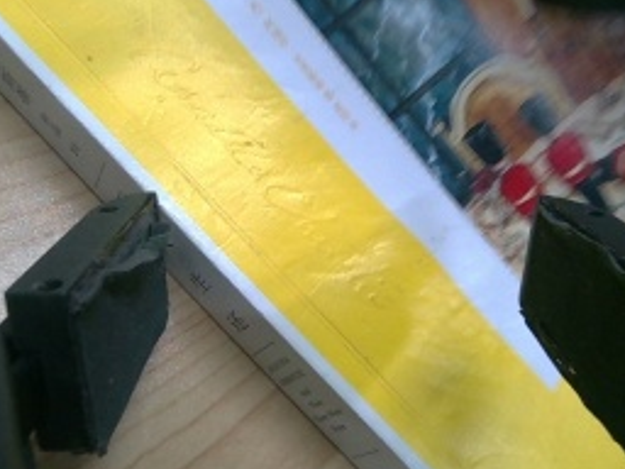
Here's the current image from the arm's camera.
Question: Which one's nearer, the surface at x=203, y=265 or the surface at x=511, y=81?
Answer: the surface at x=203, y=265

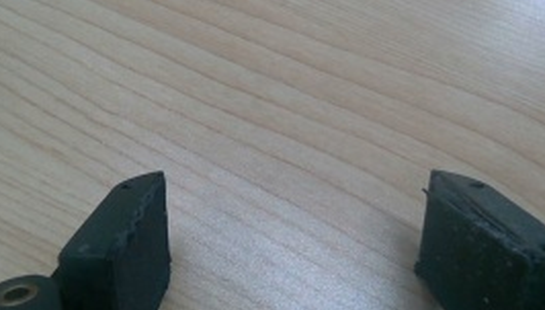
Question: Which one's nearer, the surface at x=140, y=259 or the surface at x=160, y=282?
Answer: the surface at x=140, y=259

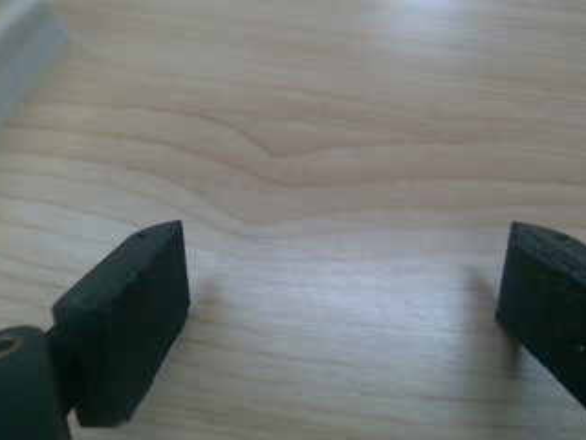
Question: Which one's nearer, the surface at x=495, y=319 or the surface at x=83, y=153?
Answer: the surface at x=495, y=319

